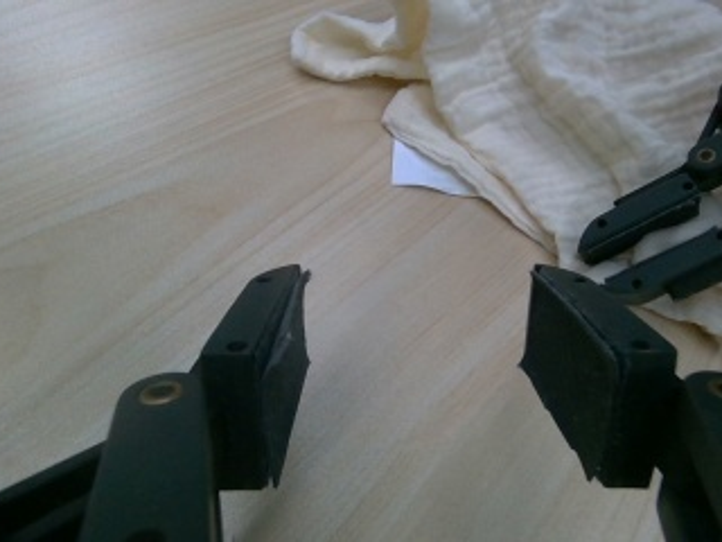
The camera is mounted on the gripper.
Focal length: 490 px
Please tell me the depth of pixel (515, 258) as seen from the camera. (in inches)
7
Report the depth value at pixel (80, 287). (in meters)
0.14
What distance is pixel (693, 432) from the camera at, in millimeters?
63
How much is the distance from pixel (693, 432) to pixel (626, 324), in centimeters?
2
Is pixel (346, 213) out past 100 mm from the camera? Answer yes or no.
yes
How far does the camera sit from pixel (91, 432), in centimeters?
12
